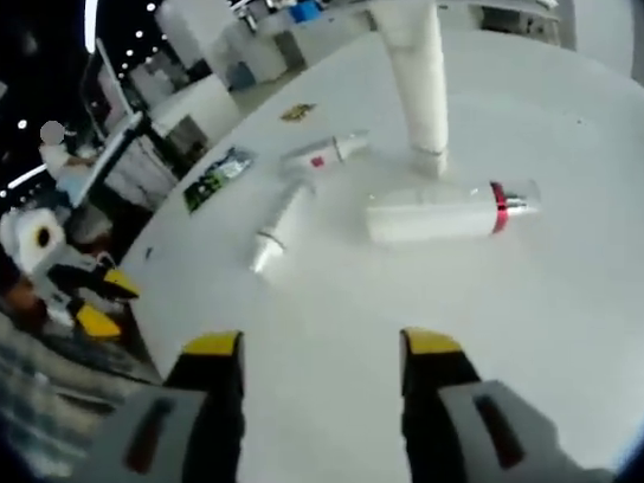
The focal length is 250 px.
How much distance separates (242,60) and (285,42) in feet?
2.733

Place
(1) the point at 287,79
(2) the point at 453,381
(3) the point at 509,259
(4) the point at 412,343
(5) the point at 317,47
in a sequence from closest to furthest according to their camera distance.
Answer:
(2) the point at 453,381, (4) the point at 412,343, (3) the point at 509,259, (5) the point at 317,47, (1) the point at 287,79

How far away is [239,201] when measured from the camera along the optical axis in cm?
34.8

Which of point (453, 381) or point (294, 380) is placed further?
point (294, 380)

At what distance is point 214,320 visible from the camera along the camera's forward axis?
0.815 feet

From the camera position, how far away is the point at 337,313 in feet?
0.677

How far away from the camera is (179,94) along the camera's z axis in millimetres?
1830

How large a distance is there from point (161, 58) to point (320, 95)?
534.9 cm

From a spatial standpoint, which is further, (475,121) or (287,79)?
(287,79)

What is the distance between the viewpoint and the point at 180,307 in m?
0.279

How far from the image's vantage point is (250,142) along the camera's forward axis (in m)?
0.451

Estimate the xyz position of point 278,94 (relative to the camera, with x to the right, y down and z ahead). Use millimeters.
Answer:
(-117, -391, 570)

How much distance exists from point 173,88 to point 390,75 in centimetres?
529.7

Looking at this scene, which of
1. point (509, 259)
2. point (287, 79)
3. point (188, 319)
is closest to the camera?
point (509, 259)

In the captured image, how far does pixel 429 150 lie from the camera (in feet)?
0.719

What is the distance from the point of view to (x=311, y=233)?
26.4 centimetres

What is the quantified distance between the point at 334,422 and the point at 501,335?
14.3 cm

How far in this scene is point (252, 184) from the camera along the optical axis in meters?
0.362

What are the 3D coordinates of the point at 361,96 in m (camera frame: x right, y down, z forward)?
(0.074, -0.269, 0.401)

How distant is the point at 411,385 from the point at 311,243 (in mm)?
191

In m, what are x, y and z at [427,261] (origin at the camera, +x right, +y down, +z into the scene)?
(0.091, 0.018, 0.200)

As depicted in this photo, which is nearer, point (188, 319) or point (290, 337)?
point (290, 337)

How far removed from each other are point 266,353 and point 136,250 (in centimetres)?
40.6
